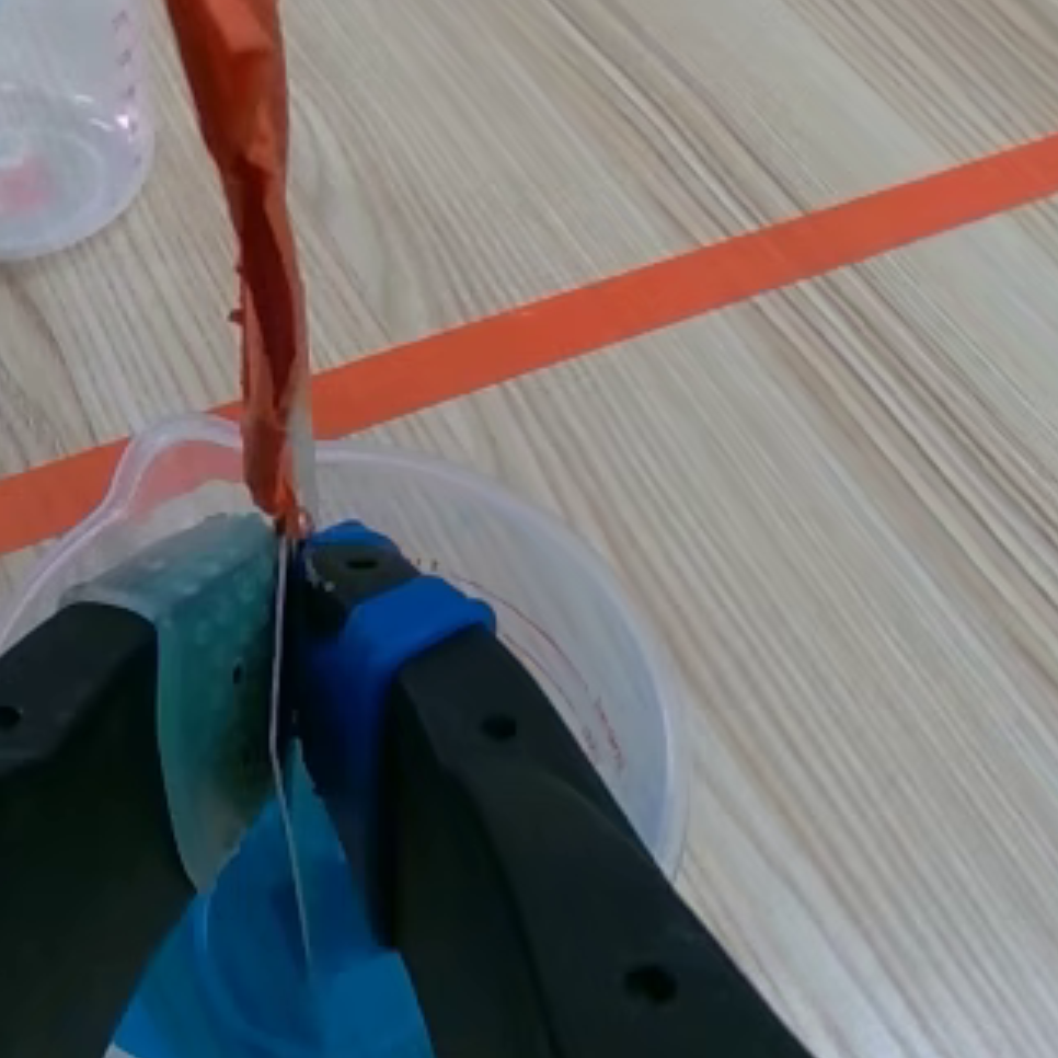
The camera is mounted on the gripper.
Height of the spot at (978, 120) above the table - 0.000 m.
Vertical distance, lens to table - 0.237 m.
